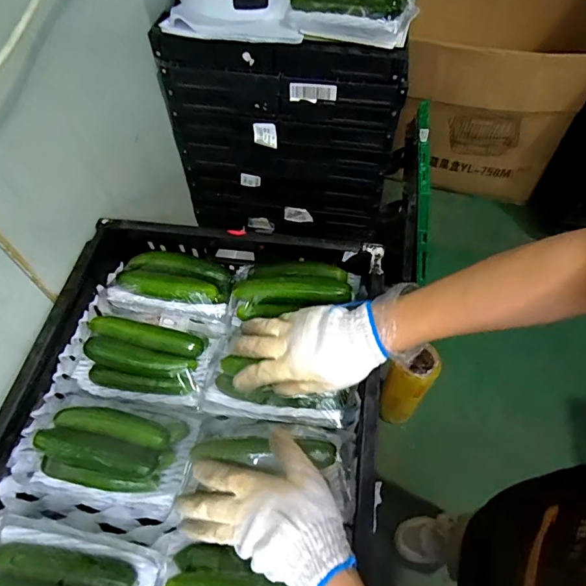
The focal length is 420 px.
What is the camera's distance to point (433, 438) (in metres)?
1.261

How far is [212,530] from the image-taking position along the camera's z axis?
15.42 inches

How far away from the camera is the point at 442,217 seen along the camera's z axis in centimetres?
193.6

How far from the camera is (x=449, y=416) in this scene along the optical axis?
1268 millimetres

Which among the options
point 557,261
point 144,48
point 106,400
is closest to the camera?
point 557,261

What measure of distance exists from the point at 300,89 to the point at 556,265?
0.488 m

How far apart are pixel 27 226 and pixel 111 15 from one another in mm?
326

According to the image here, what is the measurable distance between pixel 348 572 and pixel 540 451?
43.81 inches

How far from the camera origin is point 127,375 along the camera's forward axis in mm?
503

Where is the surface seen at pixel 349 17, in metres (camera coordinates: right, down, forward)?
(0.081, -0.395, 0.597)

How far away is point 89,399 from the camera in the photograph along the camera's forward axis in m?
0.511

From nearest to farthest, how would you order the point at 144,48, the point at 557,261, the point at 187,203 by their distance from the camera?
the point at 557,261 < the point at 144,48 < the point at 187,203

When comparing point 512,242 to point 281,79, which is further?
point 512,242

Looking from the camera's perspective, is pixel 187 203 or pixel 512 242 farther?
pixel 512 242

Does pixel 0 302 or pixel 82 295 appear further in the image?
pixel 82 295

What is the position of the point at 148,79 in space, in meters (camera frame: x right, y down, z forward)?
(-0.239, -0.352, 0.688)

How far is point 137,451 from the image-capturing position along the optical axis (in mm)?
437

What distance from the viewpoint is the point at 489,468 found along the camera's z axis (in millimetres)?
1198

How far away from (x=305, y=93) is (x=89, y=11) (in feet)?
1.039

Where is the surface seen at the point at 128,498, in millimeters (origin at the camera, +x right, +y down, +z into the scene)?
(-176, 220, 450)

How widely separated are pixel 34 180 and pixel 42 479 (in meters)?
0.333

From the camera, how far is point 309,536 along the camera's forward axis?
335 millimetres

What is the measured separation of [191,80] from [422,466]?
1159mm
